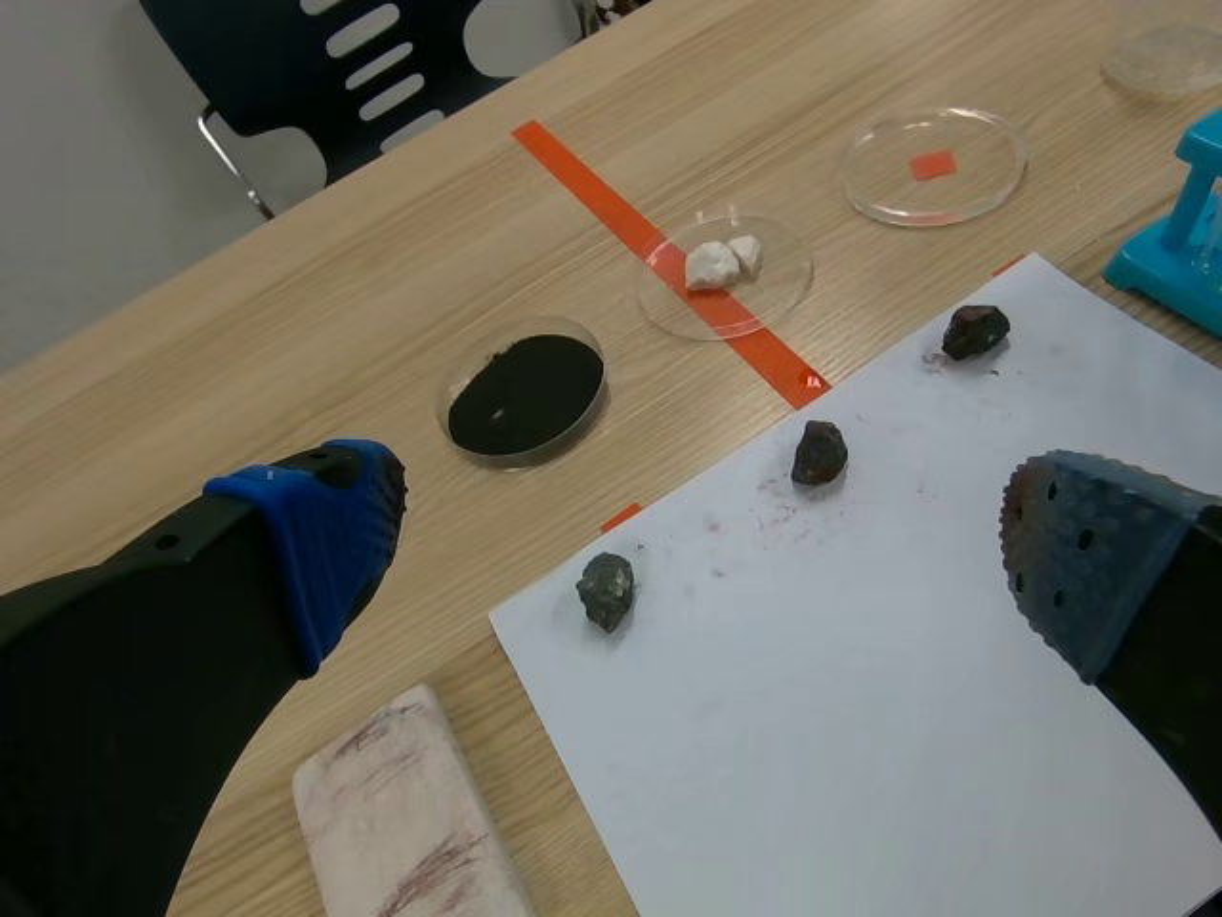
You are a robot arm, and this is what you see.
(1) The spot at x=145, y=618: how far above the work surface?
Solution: approximately 8.7 inches
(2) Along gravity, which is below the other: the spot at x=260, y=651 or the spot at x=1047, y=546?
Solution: the spot at x=1047, y=546
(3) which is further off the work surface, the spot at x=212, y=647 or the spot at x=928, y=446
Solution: the spot at x=212, y=647
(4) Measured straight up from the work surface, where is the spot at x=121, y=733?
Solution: approximately 8.5 inches
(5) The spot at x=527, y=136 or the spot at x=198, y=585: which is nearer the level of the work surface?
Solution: the spot at x=527, y=136
